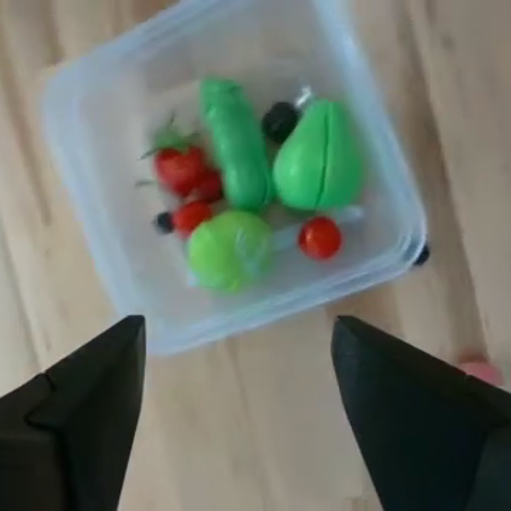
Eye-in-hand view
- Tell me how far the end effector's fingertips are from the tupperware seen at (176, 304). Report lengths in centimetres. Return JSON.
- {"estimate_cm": 21.6}
